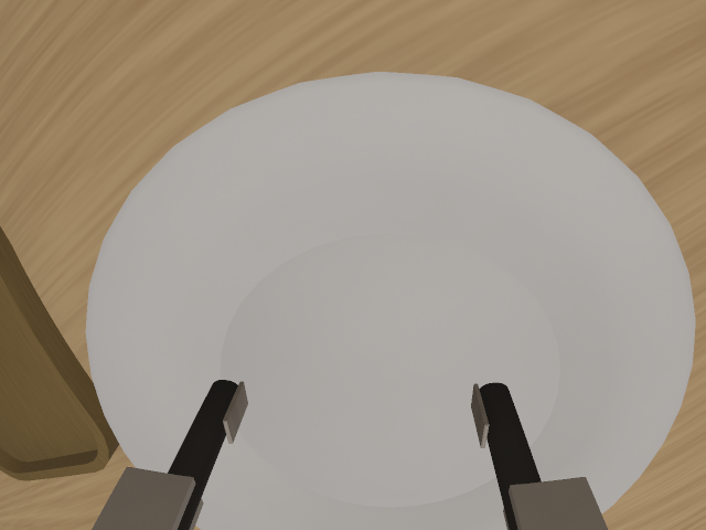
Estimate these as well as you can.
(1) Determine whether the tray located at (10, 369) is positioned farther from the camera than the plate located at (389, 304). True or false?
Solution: true
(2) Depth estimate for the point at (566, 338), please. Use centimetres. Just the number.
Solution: 15.4
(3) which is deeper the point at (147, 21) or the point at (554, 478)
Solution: point at (554, 478)
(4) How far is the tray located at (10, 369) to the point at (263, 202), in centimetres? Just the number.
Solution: 17.8
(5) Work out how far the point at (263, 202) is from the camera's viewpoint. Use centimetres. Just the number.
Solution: 13.7
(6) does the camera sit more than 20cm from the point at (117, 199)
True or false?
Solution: false
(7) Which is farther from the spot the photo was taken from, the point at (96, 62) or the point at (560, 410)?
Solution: point at (560, 410)
